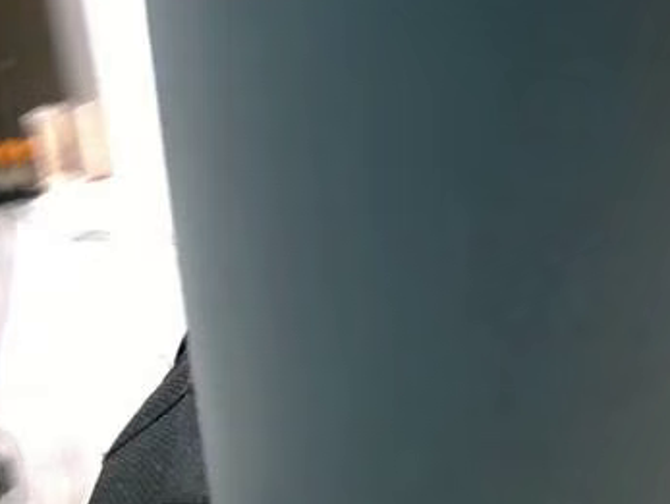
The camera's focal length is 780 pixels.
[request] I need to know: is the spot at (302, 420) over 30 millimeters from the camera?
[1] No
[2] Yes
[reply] 2
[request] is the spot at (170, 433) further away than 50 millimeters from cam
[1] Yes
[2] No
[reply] 1
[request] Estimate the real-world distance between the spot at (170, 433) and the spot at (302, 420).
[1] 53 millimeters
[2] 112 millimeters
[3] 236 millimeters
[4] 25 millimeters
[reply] 4
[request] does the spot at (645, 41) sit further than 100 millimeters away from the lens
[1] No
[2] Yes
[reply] 1
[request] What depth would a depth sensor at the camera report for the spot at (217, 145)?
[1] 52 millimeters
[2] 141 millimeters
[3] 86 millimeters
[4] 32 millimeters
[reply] 1
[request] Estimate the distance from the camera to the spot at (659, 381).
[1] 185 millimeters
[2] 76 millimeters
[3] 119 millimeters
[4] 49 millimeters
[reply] 4
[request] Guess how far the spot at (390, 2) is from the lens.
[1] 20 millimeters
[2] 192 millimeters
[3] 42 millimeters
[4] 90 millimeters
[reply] 3
